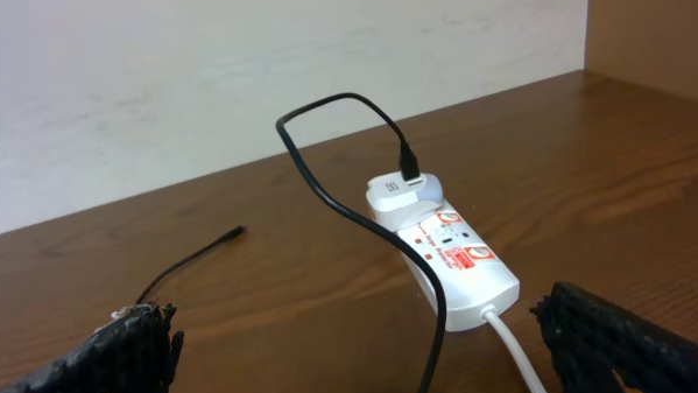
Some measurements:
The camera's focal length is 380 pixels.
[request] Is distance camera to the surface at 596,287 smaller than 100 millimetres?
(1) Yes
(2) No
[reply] 2
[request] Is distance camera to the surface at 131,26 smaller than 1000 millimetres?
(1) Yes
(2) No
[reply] 1
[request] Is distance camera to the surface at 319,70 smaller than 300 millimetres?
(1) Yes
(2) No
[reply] 2
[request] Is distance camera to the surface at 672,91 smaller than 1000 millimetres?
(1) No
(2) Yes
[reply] 2
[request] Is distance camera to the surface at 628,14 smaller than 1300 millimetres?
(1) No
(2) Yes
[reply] 2
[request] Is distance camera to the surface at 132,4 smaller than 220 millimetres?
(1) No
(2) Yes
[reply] 1
